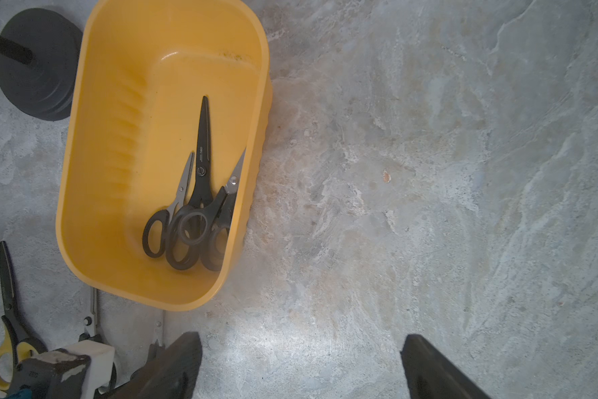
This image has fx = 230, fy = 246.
Would taping a card over the right half of the image leave the shallow mustard-yellow plastic storage box @ (165, 52) mostly uncovered? Answer: yes
Suppose the image is mirrored so that its top and bottom trade places. Is the shallow mustard-yellow plastic storage box @ (165, 52) then on the left or right side? Answer: left
